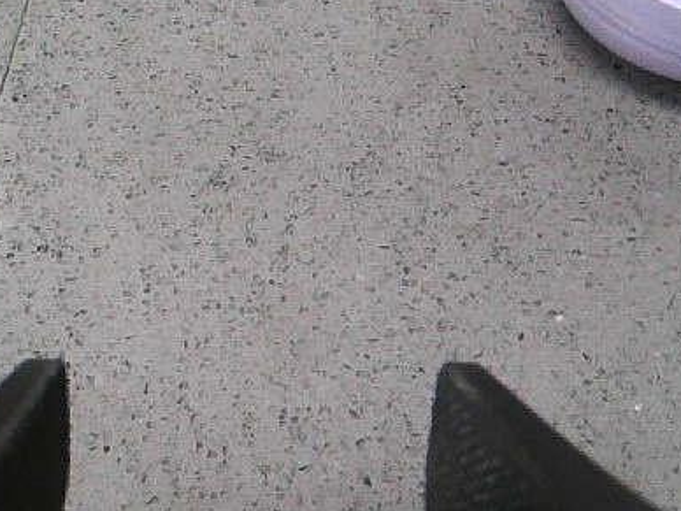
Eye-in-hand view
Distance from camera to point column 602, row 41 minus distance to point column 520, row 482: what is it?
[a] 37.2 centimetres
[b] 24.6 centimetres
[b] 24.6 centimetres
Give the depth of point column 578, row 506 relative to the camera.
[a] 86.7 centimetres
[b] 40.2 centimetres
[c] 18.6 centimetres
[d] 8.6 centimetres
[d] 8.6 centimetres
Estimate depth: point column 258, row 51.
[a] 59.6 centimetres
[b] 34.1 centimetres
[b] 34.1 centimetres
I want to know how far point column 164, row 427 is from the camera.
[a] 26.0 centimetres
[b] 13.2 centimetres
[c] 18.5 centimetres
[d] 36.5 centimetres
[a] 26.0 centimetres
